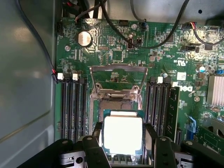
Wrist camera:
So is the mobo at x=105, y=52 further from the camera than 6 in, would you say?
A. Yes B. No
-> A.
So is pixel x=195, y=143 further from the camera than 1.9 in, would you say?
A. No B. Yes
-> B.
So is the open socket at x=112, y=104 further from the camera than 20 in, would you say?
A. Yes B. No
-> B.
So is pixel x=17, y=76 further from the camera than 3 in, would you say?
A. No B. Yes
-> B.
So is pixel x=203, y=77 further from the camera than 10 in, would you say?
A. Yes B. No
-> B.
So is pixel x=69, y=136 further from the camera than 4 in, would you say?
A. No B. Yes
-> B.
